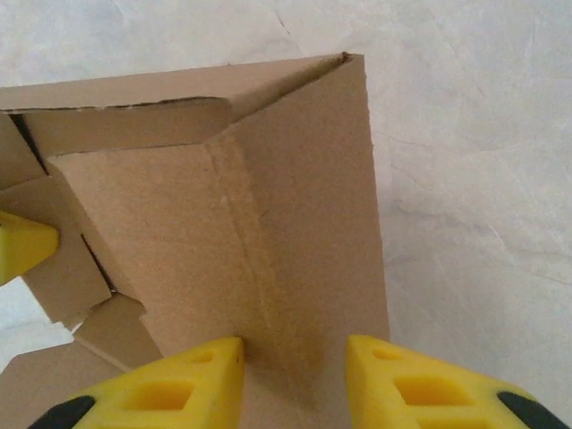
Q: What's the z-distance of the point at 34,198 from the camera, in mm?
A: 211 mm
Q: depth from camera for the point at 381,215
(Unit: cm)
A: 23.3 cm
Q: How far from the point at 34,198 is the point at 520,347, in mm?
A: 280 mm
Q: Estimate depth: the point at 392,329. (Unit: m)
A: 0.227 m
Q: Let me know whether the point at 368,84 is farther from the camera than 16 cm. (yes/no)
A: yes
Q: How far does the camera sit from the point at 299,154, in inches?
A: 3.3 in
